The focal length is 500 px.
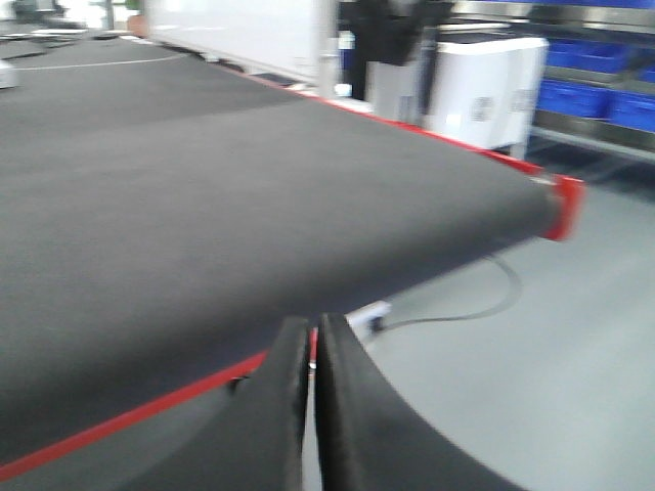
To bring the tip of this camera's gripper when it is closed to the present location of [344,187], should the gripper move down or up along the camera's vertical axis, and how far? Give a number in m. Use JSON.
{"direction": "up", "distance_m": 0.075}

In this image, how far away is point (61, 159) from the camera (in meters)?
0.720

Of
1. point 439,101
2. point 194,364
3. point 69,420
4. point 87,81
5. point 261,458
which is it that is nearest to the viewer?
point 261,458

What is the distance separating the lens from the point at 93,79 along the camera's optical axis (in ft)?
4.174

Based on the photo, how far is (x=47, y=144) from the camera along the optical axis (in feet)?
2.560

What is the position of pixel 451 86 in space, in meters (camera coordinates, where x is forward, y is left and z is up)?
(1.820, -0.483, 0.491)

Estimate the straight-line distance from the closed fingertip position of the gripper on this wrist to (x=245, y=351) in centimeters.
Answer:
32.9

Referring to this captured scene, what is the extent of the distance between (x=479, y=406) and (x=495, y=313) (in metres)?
0.477

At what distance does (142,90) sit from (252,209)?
72.4 cm

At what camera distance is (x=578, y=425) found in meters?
1.377

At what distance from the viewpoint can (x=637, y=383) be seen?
4.986ft

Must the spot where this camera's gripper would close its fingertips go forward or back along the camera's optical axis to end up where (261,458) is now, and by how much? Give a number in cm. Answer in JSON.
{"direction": "back", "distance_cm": 5.7}

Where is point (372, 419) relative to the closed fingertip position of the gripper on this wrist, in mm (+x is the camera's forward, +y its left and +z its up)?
(-46, -8, 1)

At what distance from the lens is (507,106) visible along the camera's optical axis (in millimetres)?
1996

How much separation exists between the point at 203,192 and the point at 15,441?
34.7 cm

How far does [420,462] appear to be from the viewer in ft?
0.208

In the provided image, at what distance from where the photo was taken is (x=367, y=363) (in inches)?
3.71

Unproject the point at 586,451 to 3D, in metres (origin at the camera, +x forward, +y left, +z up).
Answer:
(1.301, -0.690, -0.587)

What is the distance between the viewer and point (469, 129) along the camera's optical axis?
1908 millimetres

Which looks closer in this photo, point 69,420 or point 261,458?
point 261,458

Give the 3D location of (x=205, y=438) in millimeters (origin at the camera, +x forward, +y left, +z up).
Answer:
(69, 15, -30)

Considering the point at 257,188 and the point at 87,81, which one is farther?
the point at 87,81

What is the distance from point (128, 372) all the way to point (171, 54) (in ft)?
4.929

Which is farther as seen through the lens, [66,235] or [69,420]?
[66,235]

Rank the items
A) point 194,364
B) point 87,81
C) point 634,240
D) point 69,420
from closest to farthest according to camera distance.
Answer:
point 69,420 < point 194,364 < point 87,81 < point 634,240

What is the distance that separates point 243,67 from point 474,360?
45.64 inches

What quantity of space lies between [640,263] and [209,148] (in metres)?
2.096
